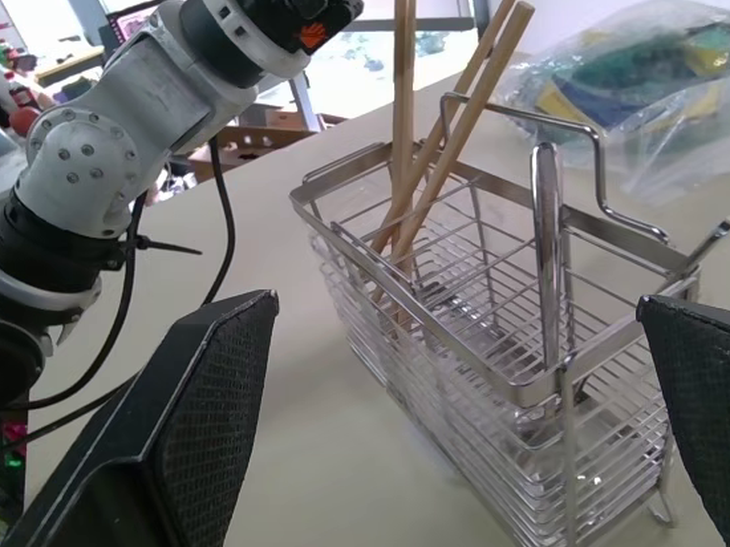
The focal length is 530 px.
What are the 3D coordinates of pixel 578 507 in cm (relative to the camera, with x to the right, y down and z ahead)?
(8.6, 9.5, 20.6)

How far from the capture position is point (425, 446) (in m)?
0.309

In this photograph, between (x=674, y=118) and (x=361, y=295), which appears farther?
(x=674, y=118)

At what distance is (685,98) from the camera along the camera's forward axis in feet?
1.559

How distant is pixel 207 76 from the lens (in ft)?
0.802

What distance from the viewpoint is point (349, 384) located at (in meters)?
0.366

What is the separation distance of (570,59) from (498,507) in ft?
1.674

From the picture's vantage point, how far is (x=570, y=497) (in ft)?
0.615

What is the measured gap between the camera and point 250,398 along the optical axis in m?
0.085

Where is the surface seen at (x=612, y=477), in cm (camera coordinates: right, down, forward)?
(10.0, 8.2, 20.6)

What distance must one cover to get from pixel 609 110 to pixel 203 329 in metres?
0.551

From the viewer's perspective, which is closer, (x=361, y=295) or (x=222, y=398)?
(x=222, y=398)

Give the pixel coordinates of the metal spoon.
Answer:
(547, 248)

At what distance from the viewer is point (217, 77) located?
0.811 ft

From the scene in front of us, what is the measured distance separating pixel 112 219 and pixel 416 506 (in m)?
0.218

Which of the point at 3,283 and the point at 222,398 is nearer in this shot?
the point at 222,398

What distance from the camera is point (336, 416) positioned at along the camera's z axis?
34.5 centimetres

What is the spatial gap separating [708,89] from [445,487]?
437 millimetres
